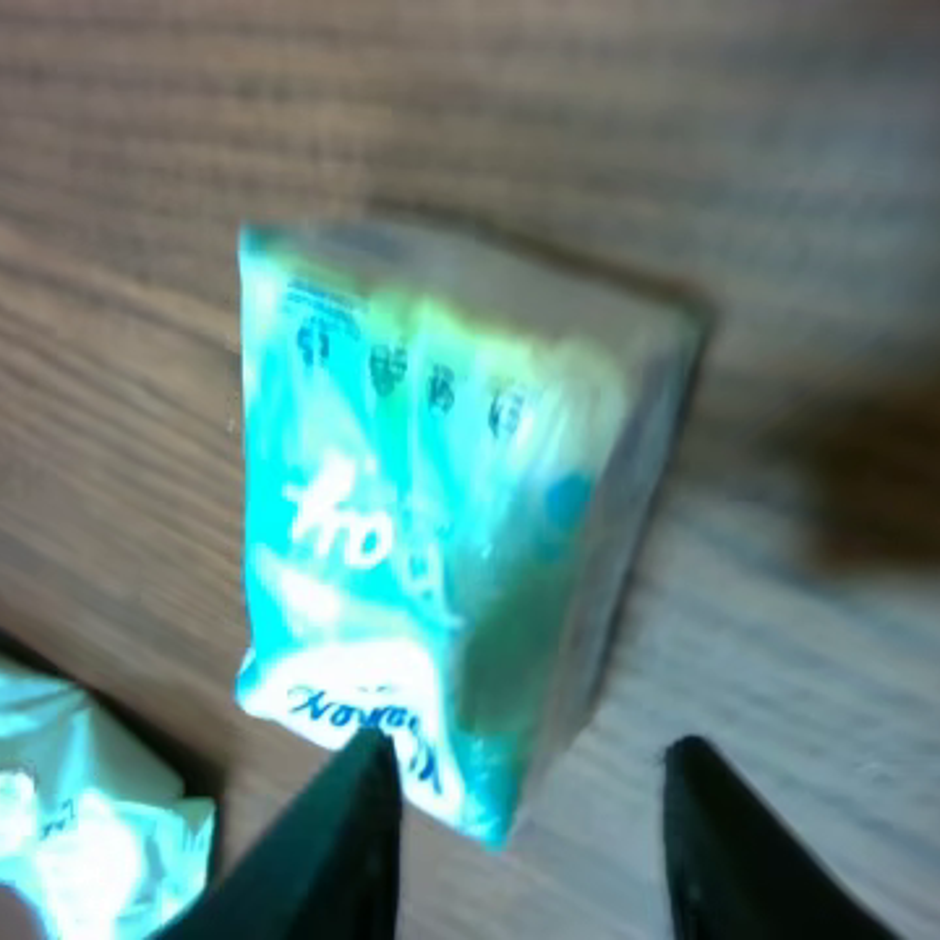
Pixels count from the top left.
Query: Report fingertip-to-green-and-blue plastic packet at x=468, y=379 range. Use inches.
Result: 2 in.
